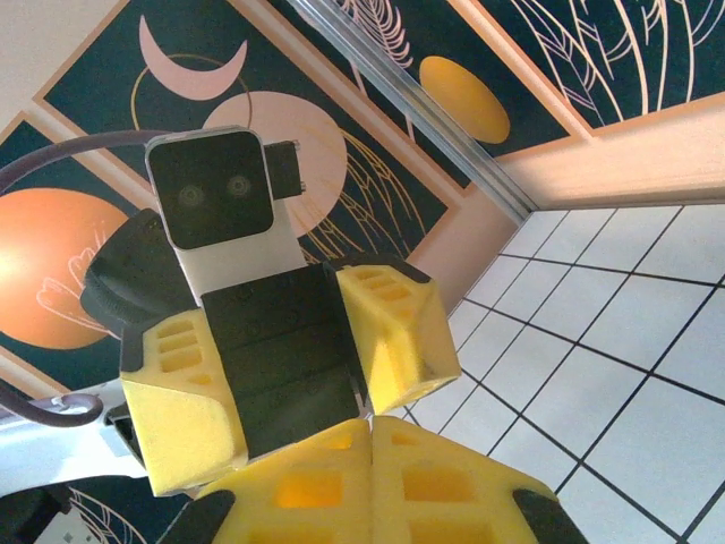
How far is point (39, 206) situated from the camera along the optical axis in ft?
2.291

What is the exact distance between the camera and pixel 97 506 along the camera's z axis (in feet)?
2.483

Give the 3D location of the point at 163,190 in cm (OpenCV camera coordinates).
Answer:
(-7.2, -3.1, 16.3)

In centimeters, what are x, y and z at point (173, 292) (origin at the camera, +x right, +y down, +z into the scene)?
(-9.9, 0.9, 23.4)

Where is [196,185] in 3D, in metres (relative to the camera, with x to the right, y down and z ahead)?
(-0.062, -0.034, 0.167)

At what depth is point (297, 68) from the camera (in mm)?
750

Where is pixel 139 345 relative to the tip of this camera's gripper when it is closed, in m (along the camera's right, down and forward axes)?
(-0.070, -0.013, 0.044)

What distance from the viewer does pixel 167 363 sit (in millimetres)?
125

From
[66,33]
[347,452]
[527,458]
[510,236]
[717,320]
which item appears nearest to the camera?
[347,452]

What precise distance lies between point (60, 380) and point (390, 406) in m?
0.786

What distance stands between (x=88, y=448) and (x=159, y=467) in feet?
0.744

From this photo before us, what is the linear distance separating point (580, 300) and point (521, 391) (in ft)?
0.432

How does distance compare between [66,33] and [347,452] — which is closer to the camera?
[347,452]

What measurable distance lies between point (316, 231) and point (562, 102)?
42.9 cm

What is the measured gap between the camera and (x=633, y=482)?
344 mm

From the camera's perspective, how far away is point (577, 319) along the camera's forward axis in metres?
0.517

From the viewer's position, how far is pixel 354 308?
6.36 inches

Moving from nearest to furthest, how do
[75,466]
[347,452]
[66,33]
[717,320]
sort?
[347,452] → [75,466] → [717,320] → [66,33]

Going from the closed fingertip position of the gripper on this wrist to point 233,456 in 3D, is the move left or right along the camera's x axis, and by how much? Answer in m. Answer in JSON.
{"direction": "left", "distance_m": 0.032}

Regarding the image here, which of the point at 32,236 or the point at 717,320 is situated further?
the point at 32,236

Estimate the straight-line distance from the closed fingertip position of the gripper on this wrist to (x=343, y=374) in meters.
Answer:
0.097

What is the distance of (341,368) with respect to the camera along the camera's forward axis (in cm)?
18.9

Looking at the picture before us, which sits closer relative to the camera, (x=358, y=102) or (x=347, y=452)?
(x=347, y=452)

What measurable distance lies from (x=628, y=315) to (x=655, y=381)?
9.3 centimetres

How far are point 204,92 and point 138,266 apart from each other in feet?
1.957

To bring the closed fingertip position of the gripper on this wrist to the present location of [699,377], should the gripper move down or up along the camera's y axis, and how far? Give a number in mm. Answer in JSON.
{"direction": "down", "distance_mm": 47}

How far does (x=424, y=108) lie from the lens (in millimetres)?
774
